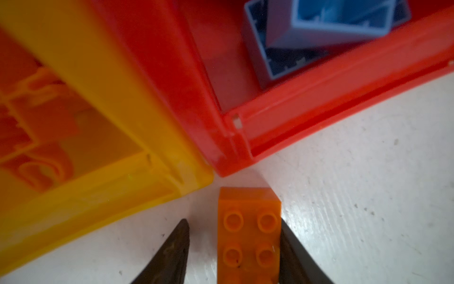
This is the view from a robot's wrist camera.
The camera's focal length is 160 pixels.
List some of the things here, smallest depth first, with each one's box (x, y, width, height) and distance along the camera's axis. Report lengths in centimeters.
1. blue toy brick: [242, 0, 169, 89], 6.9 cm
2. orange plastic toy piece: [217, 187, 64, 97], 7.8 cm

